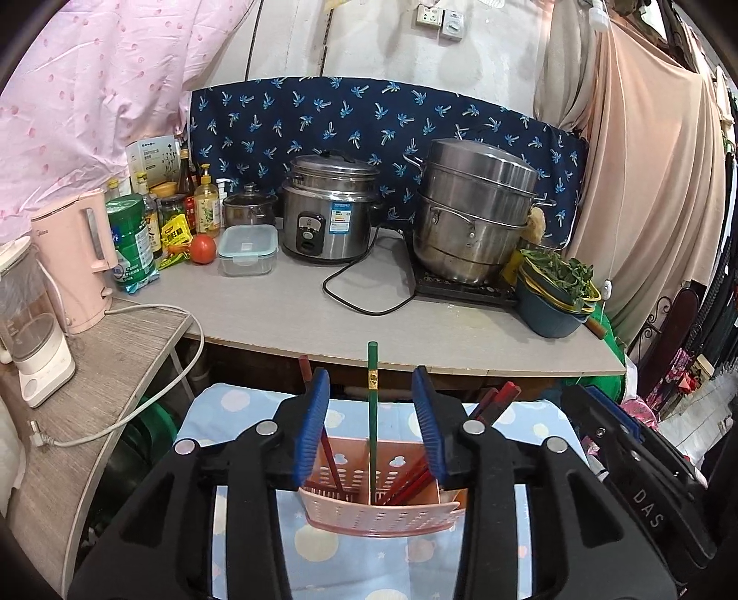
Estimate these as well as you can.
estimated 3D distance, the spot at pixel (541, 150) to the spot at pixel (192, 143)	125 cm
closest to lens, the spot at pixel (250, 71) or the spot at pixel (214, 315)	The spot at pixel (214, 315)
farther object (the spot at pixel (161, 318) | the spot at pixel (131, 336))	The spot at pixel (161, 318)
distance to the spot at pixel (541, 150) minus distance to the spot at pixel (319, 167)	16 cm
